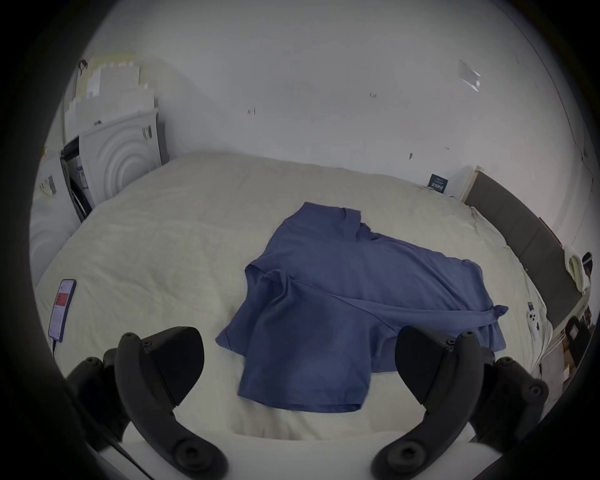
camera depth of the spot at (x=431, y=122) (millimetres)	728
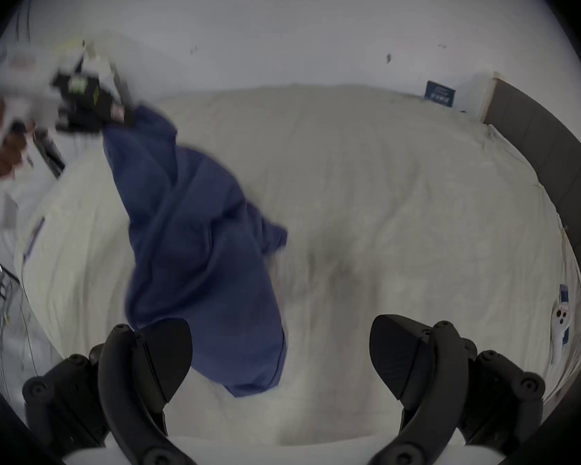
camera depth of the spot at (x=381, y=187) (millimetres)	298
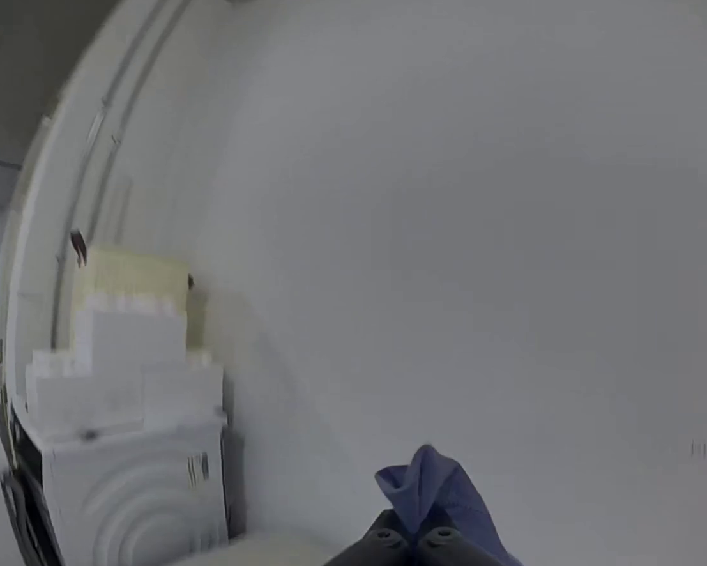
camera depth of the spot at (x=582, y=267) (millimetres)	668
